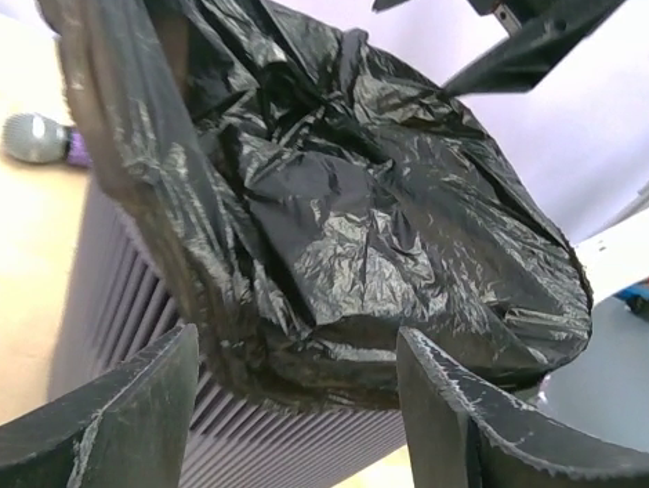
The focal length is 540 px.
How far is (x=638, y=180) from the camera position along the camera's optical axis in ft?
2.852

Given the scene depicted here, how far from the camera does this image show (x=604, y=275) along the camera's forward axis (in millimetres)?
567

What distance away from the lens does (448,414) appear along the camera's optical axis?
0.090 metres

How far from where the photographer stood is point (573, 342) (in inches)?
9.15

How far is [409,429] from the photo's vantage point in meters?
0.126

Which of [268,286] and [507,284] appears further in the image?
[507,284]

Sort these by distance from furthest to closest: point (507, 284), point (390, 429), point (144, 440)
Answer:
point (390, 429) → point (507, 284) → point (144, 440)

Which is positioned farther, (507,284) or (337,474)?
(337,474)

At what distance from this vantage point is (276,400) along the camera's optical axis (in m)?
0.182

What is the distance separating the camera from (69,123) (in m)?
0.613

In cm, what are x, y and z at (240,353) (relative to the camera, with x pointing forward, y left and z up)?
(17.0, 2.6, -3.4)

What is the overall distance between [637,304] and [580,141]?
434mm

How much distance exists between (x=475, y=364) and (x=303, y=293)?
80mm

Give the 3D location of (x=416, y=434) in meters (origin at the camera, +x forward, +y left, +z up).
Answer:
(0.117, -0.020, -0.042)

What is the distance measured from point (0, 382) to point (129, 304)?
261 mm

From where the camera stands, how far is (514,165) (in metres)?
0.855

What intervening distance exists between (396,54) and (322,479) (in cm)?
58.9

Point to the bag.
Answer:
(358, 217)
